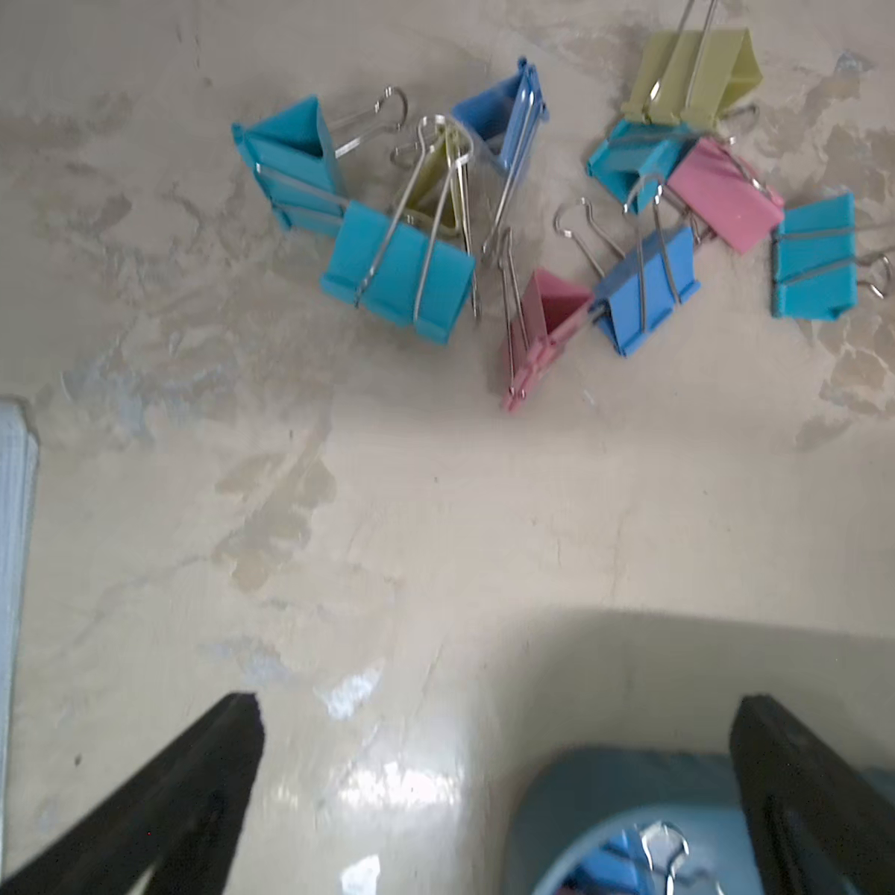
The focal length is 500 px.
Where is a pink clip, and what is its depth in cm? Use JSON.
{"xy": [738, 209], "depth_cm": 22.7}
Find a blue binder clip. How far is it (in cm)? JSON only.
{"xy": [394, 271], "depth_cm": 17.9}
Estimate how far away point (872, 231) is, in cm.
25.9
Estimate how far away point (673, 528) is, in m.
0.231
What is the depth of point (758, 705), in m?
0.089
